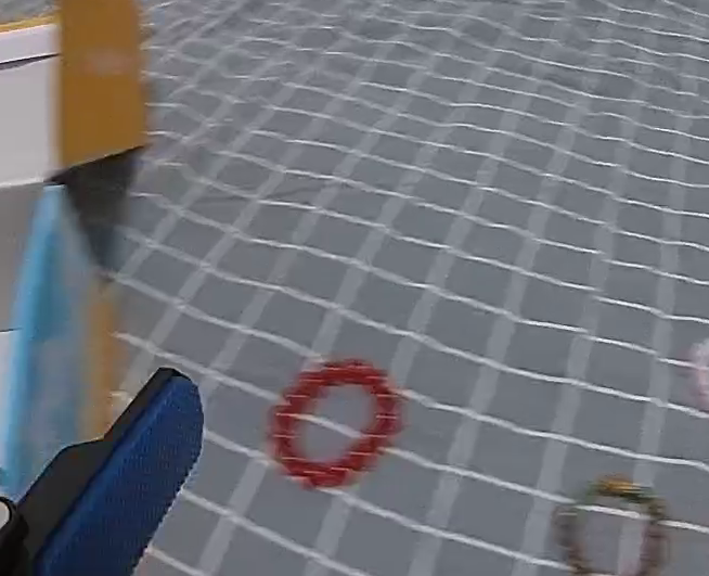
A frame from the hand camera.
Is point 645,405 nearer to the camera than point 670,17, or the other way round? Answer: Point 645,405.
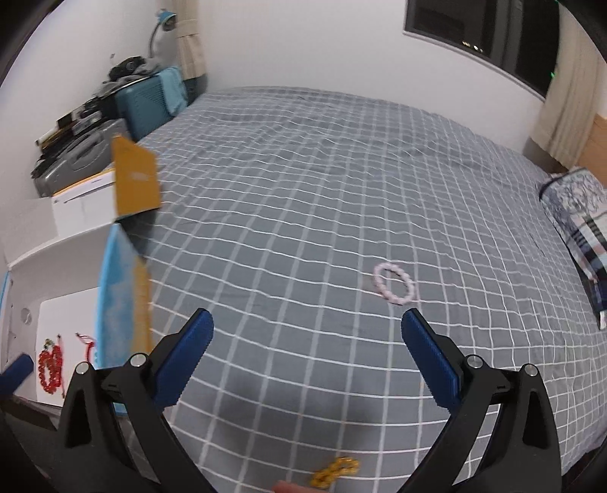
Is point 151,242 nearer to the camera than point 175,108, or the other way round? Answer: Point 151,242.
